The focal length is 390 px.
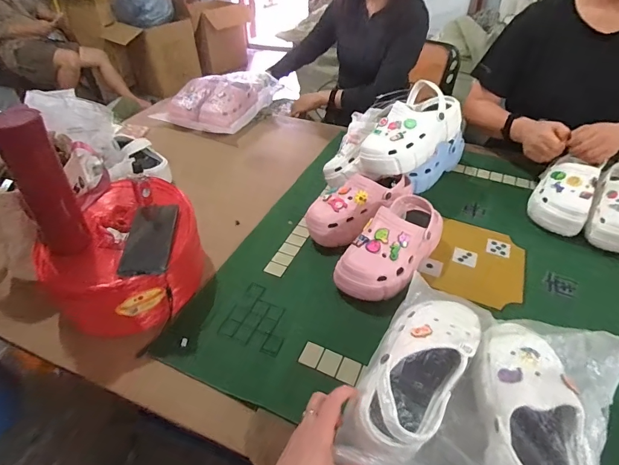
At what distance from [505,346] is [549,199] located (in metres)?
0.455

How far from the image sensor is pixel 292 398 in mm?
581

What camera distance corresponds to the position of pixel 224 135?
1208mm

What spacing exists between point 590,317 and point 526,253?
0.545 ft

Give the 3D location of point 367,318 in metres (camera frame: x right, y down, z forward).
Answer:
(0.099, 0.148, 0.670)

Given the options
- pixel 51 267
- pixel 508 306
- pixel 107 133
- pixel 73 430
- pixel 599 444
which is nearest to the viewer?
pixel 599 444

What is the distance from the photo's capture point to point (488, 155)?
1111 mm

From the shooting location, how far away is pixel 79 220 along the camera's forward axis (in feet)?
2.108

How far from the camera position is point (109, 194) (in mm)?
752

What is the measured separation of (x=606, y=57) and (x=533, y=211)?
1.463 feet

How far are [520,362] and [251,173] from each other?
2.515 ft

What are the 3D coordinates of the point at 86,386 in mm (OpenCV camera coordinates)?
(-739, 510, 1267)

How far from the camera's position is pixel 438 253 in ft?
2.623

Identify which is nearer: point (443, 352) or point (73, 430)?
point (443, 352)

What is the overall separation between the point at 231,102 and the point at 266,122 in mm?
134

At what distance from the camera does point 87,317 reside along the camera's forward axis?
1.938 feet

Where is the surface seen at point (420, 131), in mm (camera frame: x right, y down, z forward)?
(233, -214, 818)

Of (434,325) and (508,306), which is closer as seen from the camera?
(434,325)

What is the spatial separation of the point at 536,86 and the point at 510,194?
0.336 m

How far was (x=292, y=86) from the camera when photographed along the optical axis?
2.629 meters

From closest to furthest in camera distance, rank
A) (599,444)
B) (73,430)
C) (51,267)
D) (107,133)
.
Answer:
(599,444) → (51,267) → (107,133) → (73,430)

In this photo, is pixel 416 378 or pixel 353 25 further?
pixel 353 25

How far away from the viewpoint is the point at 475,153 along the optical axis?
3.667 ft
